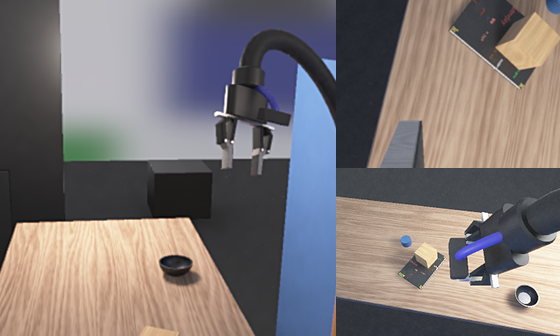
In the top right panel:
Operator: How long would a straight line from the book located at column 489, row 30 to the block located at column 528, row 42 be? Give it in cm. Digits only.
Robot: 7.8
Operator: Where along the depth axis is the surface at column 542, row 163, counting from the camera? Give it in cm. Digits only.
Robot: 47.9
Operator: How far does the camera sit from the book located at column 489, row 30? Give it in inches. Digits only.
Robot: 17.7
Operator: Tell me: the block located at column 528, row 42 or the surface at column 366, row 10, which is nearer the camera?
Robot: block located at column 528, row 42
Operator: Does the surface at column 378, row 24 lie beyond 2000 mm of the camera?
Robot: No.
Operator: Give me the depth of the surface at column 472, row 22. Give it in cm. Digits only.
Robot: 44.0
